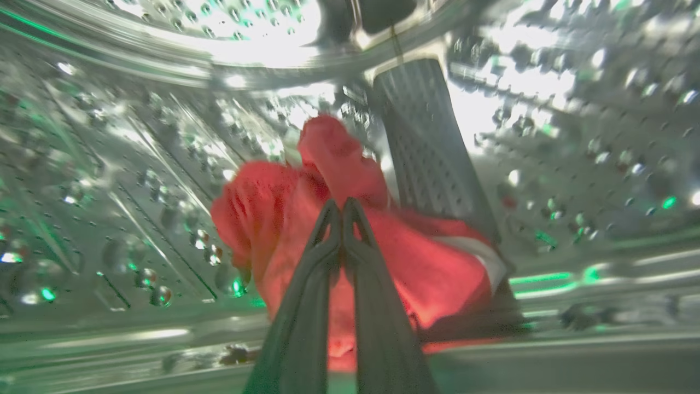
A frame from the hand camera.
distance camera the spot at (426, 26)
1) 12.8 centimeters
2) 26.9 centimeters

2)

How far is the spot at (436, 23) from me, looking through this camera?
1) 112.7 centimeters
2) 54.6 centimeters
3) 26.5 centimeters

3)

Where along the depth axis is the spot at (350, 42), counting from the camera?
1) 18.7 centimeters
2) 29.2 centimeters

2)

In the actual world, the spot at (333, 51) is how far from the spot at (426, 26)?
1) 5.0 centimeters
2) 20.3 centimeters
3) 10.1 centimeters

3)

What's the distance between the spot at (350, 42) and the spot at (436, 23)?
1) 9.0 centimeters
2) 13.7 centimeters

1)

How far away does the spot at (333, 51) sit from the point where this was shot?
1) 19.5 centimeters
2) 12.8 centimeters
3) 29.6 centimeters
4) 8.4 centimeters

3)

